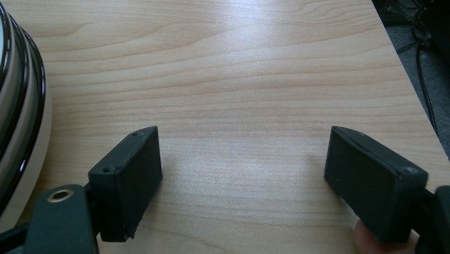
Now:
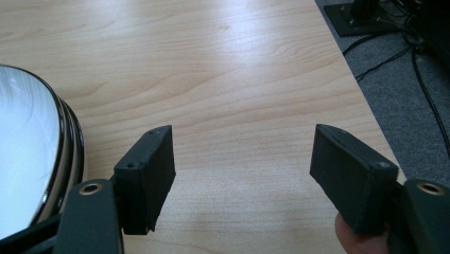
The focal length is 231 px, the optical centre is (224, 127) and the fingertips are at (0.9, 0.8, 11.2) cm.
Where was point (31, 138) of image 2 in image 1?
out of view
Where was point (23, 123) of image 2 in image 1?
out of view
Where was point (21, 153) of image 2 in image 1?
out of view
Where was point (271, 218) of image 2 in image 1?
[287, 208]
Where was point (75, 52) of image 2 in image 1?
out of view
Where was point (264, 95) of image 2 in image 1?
[286, 59]
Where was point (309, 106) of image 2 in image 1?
[339, 77]
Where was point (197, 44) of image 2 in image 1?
out of view
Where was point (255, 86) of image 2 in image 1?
[274, 46]
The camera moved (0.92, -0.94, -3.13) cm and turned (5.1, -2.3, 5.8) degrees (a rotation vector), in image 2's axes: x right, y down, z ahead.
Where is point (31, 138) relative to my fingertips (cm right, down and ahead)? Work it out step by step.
Same point in image 1: out of view, so can't triangulate
Depth ≈ 13.8 cm
Right of the camera = (x − centre x) × depth / focal length = (31 − 224) × 13.8 / 231 = -11.5 cm
Down from the camera = (y − centre y) × depth / focal length = (138 − 127) × 13.8 / 231 = 0.7 cm
From the fingertips = (right, down, depth) − fingertips = (-11.5, 0.7, 13.8) − (0.9, 0.8, 11.2) = (-12.4, -0.1, 2.6) cm
Between the fingers? no
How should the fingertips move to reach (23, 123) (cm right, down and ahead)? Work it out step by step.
Same point in image 1: out of view, so can't triangulate
Depth ≈ 14.1 cm
Right of the camera = (x − centre x) × depth / focal length = (23 − 224) × 14.1 / 231 = -12.3 cm
Down from the camera = (y − centre y) × depth / focal length = (123 − 127) × 14.1 / 231 = -0.2 cm
From the fingertips = (right, down, depth) − fingertips = (-12.3, -0.2, 14.1) − (0.9, 0.8, 11.2) = (-13.2, -1.0, 2.9) cm
Between the fingers? no
